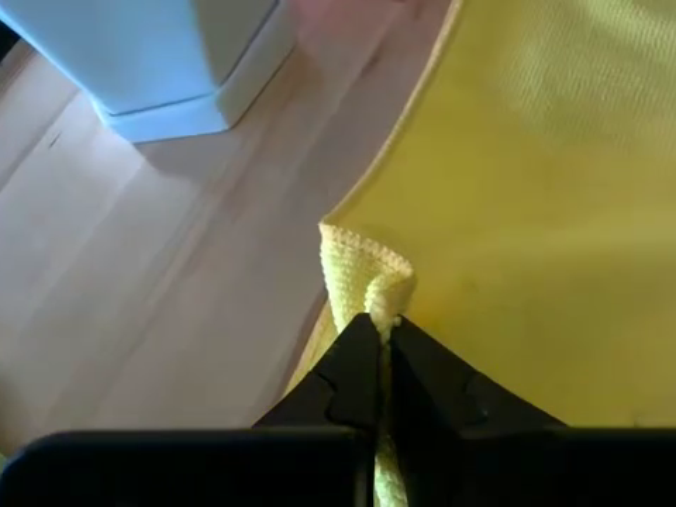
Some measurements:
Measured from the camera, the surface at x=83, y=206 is 25.8 cm away.
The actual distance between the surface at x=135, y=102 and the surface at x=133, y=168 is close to 4.1 cm.
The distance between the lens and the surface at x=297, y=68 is 25.5 cm.
